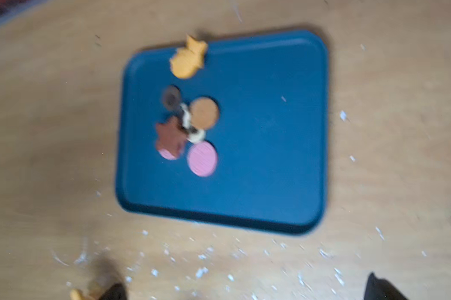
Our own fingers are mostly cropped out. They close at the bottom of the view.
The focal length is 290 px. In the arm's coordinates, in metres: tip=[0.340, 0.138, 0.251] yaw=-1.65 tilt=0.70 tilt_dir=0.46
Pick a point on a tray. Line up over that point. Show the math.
Tray: pixel (263, 155)
Going straight down, the gripper lands at: (333, 212)
Offset right in the picture ≈ -0.079 m
Offset up in the picture ≈ 0.059 m
Picture right, in the arm's axes = (cos(yaw), sin(yaw)) = (cos(-1.65), sin(-1.65)) = (-0.079, -0.997)
Picture up, in the arm's axes = (-sin(yaw), cos(yaw)) = (0.997, -0.079)
Move = offset right × picture right + offset up × picture up = -0.079 × (-0.079, -0.997) + 0.059 × (0.997, -0.079) = (0.065, 0.074) m
Goal = tip + move = (0.340, 0.138) + (0.065, 0.074) = (0.405, 0.212) m
Distance to move = √(0.065² + 0.074²) = 0.098 m
Lined up before the move (within 0.02 m)? 0.098 ≥ 0.02, so no
